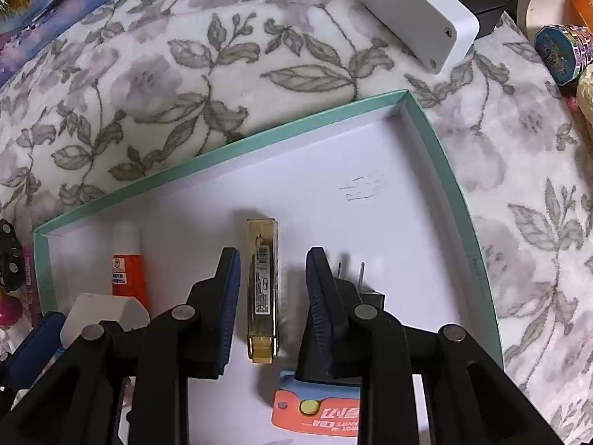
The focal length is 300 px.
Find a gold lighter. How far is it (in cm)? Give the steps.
Pixel: (261, 231)
Opposite edges: (247, 291), (277, 291)
Apparent span = 277 - 247 = 30 px
Real span ≈ 1.6 cm
Distance from the camera = focal length × real span / apparent span = 300 × 1.6 / 30 = 16.0 cm
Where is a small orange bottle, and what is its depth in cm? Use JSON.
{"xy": [129, 281], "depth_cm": 16.6}
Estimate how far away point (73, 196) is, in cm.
21.2
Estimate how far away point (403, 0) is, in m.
0.162
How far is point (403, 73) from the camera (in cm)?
18.7
